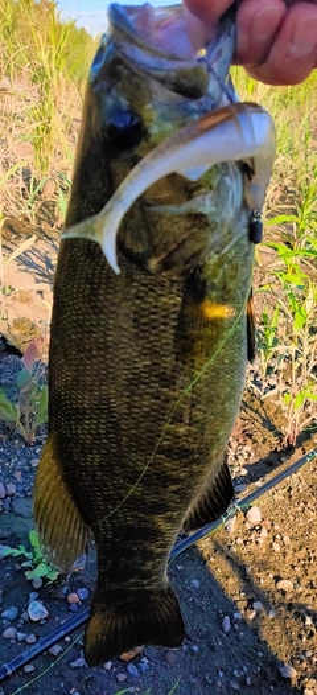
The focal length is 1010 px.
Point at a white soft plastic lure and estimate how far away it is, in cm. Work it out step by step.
Pixel: (192, 164)
Endpoints: (65, 238), (271, 119)
Size in pixels = √((271 − 65)² + (238 − 119)²) = 238 px
Real size ≈ 10.8 cm
Depth = focal length × real size ÷ size in pixels = 1010 × 10.8 ÷ 238 = 45.8 cm
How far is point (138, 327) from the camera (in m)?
0.555
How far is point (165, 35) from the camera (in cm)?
53.2
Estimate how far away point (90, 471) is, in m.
0.601
